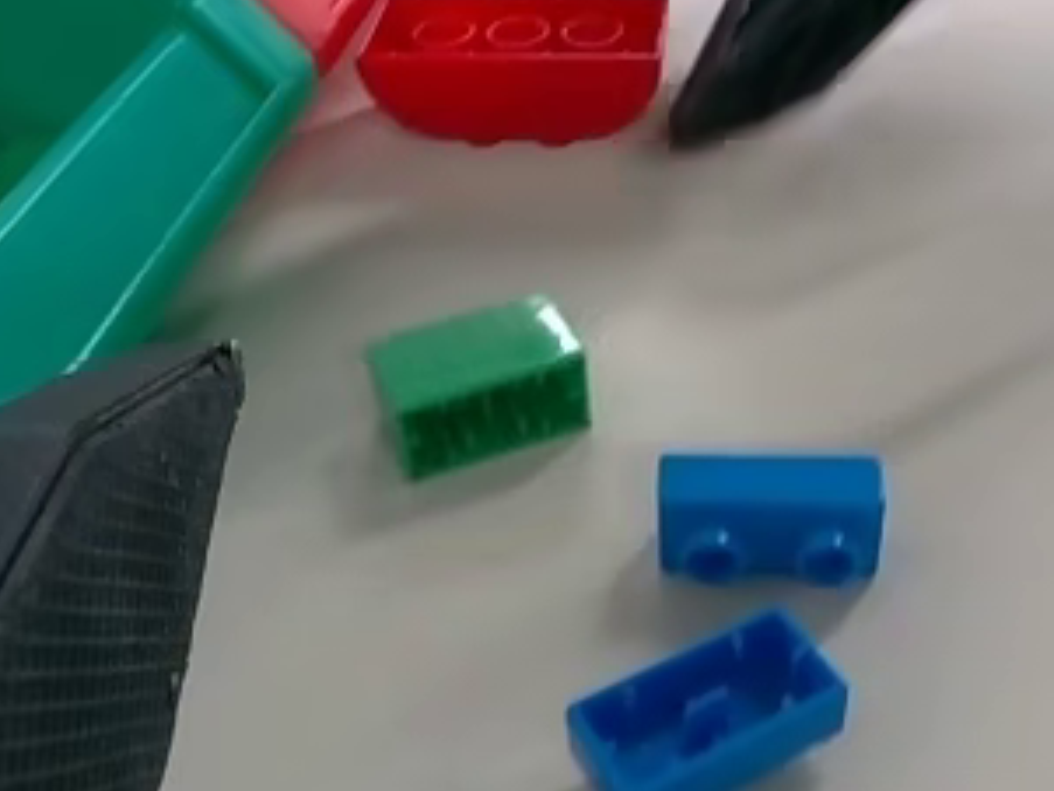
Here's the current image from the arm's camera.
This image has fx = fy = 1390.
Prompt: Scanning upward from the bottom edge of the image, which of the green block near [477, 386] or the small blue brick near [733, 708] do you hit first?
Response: the small blue brick

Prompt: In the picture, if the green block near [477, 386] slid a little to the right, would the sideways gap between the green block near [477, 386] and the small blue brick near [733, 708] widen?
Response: no

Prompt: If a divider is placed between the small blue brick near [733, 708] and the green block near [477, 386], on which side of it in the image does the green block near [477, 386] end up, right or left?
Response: left

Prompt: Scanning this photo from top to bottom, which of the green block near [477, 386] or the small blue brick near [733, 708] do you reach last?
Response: the small blue brick

